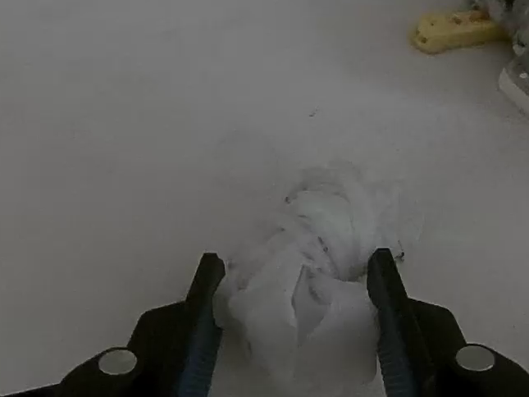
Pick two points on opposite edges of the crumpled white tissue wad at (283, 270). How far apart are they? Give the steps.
True size ≈ 3.3 cm
Endpoints: (232, 255), (367, 295)
Apparent size = √((367 − 232)² + (295 − 255)²) = 141 px
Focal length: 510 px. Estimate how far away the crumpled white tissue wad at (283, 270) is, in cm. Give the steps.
Distance = focal length × true size ÷ apparent size = 510 × 3.3 ÷ 141 = 11.9 cm
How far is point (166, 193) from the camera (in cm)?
16.1
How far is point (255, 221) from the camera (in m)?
0.16
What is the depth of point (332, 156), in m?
0.17
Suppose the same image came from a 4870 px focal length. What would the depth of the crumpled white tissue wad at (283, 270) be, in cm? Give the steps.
Distance = focal length × true size ÷ apparent size = 4870 × 3.3 ÷ 141 = 114.0 cm
